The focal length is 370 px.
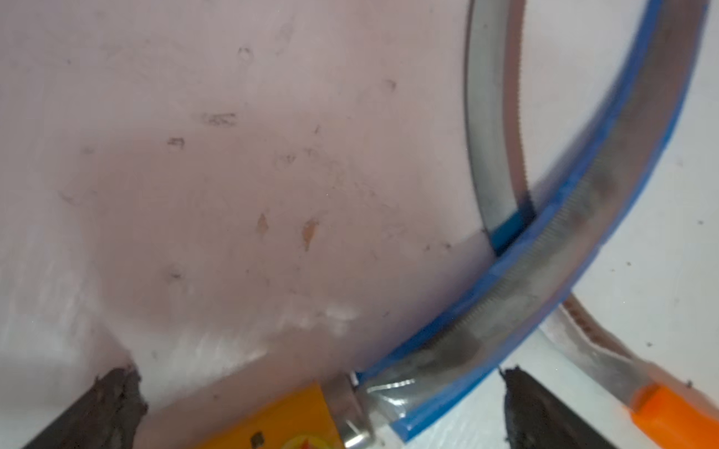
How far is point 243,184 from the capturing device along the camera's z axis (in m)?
0.09

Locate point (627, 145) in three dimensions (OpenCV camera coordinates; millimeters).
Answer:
(76, -22, 117)

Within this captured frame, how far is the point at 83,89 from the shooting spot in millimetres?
72

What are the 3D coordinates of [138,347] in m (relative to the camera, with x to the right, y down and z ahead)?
(-0.057, 0.029, 0.093)

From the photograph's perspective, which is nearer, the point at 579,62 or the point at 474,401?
the point at 579,62

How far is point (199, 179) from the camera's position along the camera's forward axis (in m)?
0.09

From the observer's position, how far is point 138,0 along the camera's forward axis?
0.231 feet

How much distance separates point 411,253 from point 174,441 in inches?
3.20

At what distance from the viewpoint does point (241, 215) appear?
0.298 ft

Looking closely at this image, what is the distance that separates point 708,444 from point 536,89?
133 mm

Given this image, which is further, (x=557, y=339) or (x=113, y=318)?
(x=557, y=339)

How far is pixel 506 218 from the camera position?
11.3 centimetres

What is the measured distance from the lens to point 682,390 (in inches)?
6.01

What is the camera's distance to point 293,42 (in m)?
0.08

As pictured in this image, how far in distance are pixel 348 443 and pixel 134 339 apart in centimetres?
5.8

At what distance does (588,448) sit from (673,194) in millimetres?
89

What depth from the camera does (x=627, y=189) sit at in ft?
0.39

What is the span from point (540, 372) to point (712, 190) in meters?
0.08

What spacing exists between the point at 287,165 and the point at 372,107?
2.5cm

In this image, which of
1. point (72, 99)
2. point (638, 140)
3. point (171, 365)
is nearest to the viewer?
point (72, 99)

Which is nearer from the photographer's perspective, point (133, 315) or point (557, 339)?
point (133, 315)

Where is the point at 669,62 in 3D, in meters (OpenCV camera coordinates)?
(0.087, -0.044, 0.114)

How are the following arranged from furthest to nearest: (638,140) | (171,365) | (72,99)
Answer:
(638,140), (171,365), (72,99)
